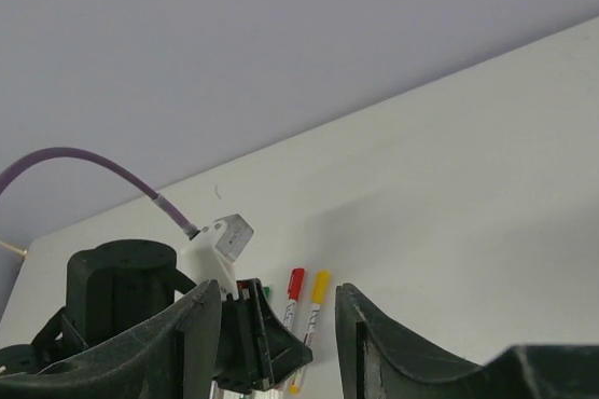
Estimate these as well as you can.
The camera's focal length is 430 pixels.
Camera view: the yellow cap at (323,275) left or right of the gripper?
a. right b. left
a
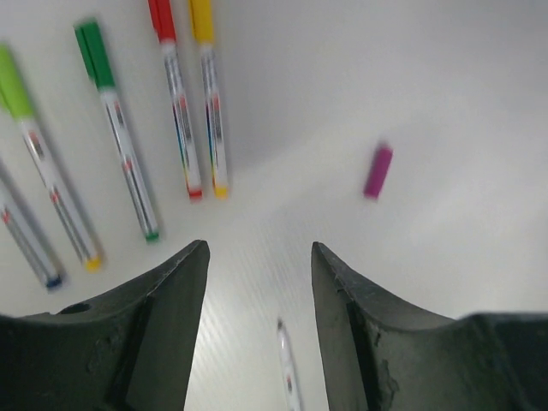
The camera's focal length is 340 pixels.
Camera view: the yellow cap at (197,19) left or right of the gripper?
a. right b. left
b
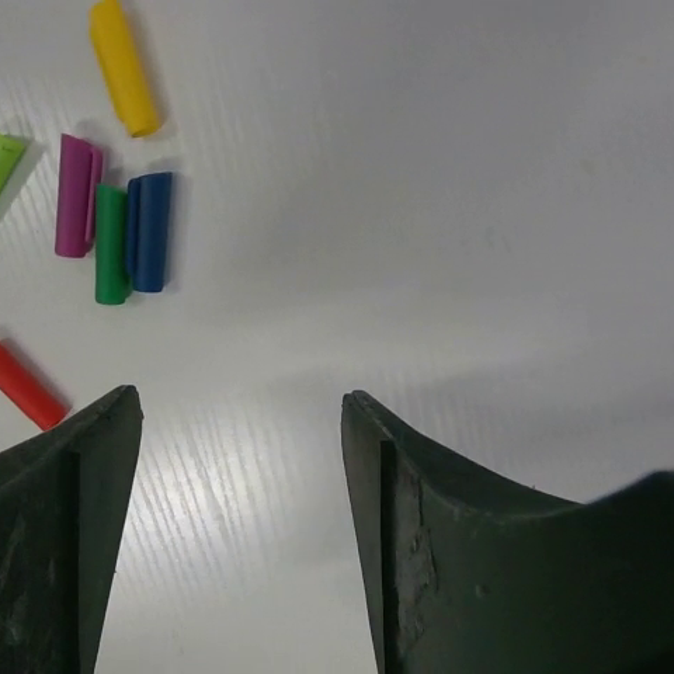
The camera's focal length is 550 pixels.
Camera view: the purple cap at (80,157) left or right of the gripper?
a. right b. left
b
